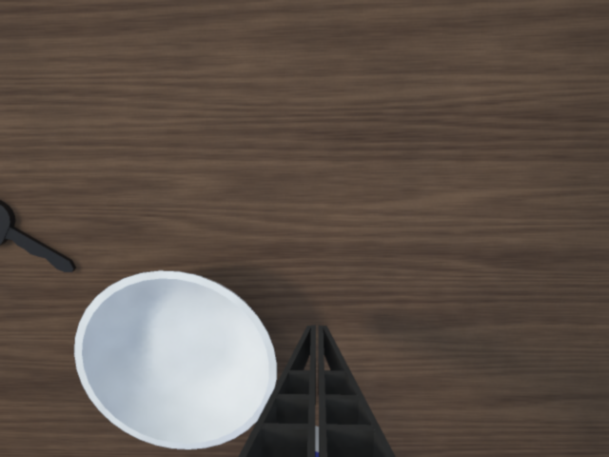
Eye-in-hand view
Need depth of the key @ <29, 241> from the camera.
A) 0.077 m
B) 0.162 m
B) 0.162 m

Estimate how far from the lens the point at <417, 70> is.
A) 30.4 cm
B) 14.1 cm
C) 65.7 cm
B) 14.1 cm

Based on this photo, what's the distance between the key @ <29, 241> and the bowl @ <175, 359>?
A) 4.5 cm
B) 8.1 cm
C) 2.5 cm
B) 8.1 cm

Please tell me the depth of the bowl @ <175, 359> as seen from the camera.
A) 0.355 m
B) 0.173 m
B) 0.173 m

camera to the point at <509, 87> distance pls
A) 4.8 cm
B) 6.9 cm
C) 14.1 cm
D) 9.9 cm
C) 14.1 cm

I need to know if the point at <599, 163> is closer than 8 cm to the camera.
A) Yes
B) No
B) No

